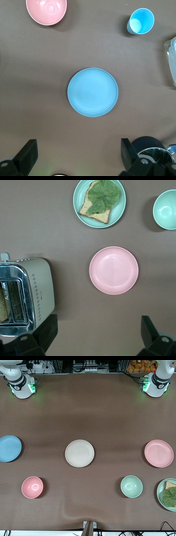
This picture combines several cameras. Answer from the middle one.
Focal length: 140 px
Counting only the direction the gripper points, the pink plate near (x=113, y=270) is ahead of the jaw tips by 17 inches.
